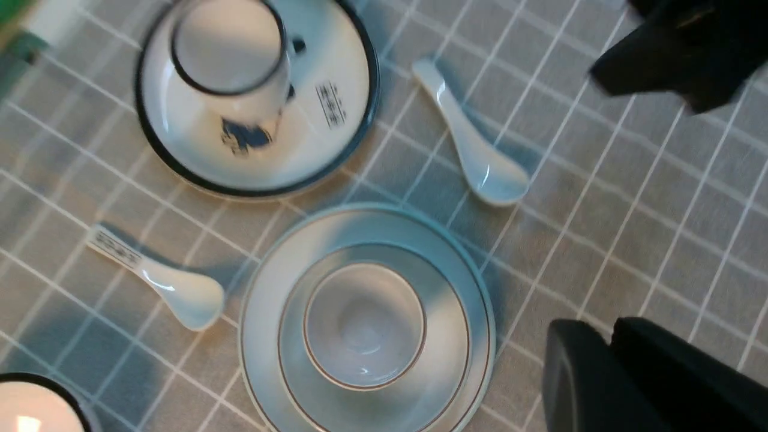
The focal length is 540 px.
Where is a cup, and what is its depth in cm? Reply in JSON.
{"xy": [230, 60], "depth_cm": 37.3}
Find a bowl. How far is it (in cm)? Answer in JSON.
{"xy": [363, 314], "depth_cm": 37.3}
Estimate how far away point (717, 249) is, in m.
0.420
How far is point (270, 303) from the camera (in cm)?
39.2
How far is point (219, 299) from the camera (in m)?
0.403
